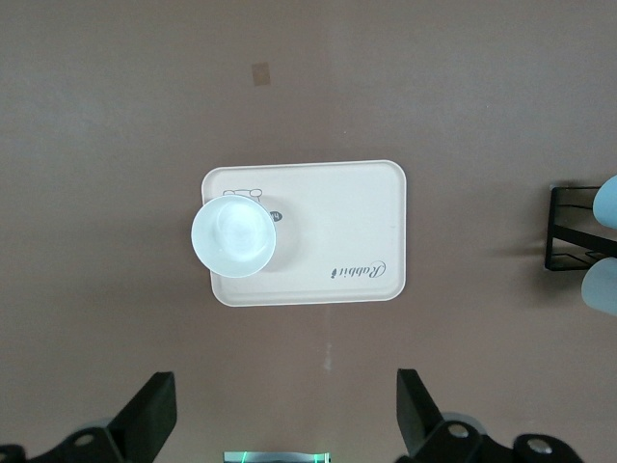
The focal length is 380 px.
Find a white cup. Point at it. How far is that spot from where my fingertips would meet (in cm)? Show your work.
Where the fingertips would meet: at (288, 377), depth ≈ 16.4 cm
White cup: at (232, 231), depth ≈ 56.6 cm
Forward = object depth - fingertip depth = 56.6 - 16.4 = 40.2 cm
Right of the fingertips ≈ -10.9 cm
Down from the fingertips ≈ -6.8 cm
Distance = √(forward² + right² + down²) = √(40.2² + (-10.9)² + (-6.8)²) = 42.2 cm
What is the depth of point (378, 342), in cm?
61.8
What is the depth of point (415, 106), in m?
0.540
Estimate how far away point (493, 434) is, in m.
0.653
